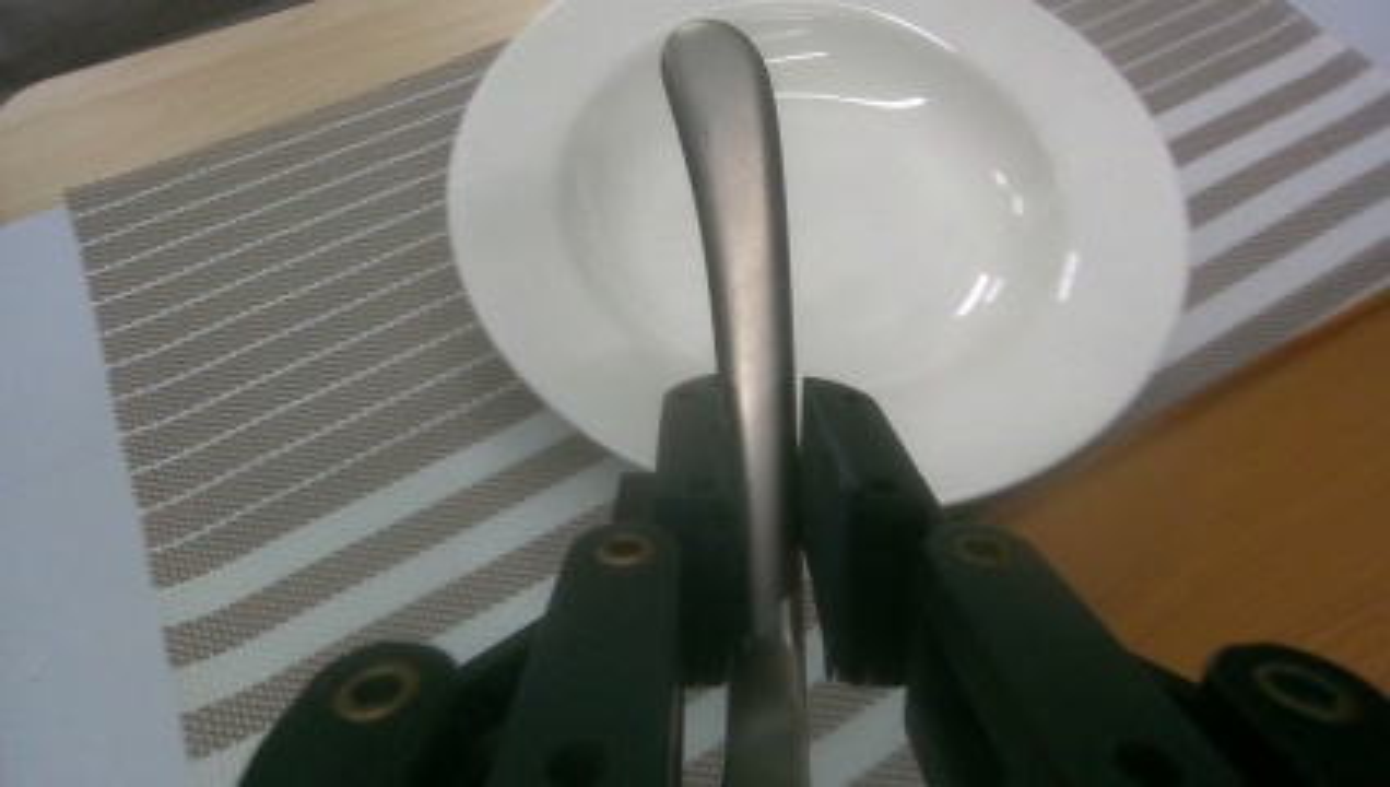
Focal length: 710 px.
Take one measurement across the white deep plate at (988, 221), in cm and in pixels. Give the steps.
Physical size: about 19.8 cm
Edges: (457, 250), (1185, 250)
Size in pixels = 1185 - 457 = 728 px
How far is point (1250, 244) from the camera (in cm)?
23.5
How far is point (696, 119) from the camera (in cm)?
10.5
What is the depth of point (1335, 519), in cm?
19.3
